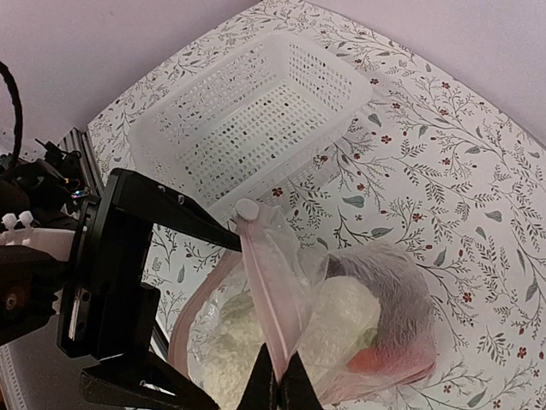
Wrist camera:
(1) Which object, pixel <447, 26> or pixel <513, 213>, has more distance to the camera?
[A] pixel <513, 213>
[B] pixel <447, 26>
Solution: [B]
(2) Need depth of pixel <382, 396> from the camera.
[A] 30.2 centimeters
[B] 11.3 centimeters
[C] 49.5 centimeters
[D] 18.5 centimeters
Solution: [A]
(3) Estimate how far pixel <465, 389> lies from pixel <513, 213> in the physical scene.
[A] 12.6 centimeters
[B] 26.9 centimeters
[C] 5.9 centimeters
Solution: [B]
(4) depth from camera for pixel <90, 145>
[A] 65.1 centimeters
[B] 114.6 centimeters
Solution: [A]
(5) Could you estimate how far pixel <433, 112> is from the camera?
[A] 44.9 centimeters
[B] 20.6 centimeters
[C] 30.4 centimeters
[D] 66.4 centimeters
Solution: [A]
